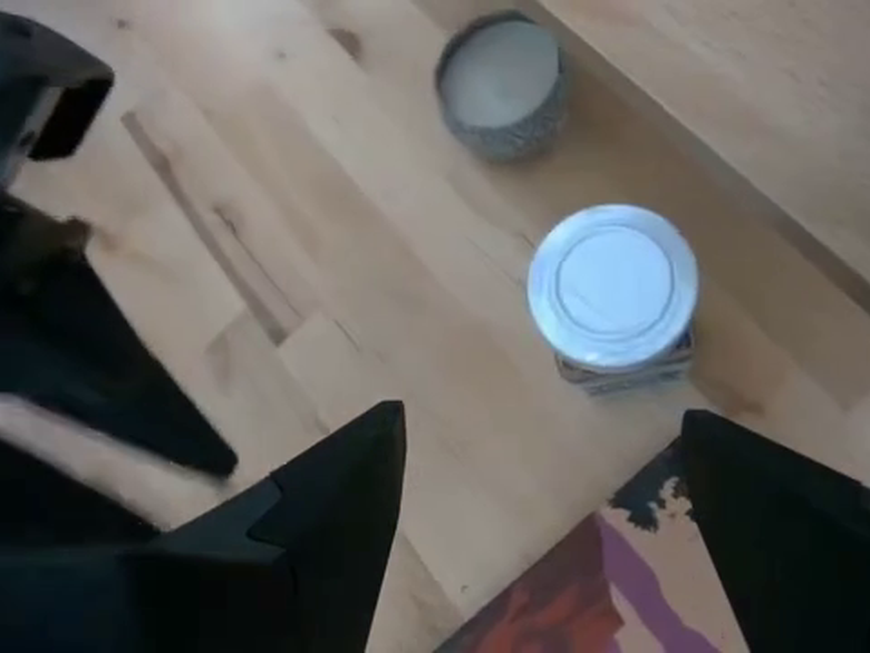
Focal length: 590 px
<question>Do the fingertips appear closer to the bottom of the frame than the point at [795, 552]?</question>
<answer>No.</answer>
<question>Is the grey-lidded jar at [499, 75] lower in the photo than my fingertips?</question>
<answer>No.</answer>
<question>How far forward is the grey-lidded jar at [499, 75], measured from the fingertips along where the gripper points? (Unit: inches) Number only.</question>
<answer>7.3</answer>
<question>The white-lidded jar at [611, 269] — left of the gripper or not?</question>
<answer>No.</answer>
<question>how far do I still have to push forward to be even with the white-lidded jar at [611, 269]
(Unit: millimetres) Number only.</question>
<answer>54</answer>
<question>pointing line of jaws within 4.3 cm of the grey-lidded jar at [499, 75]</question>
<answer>No.</answer>
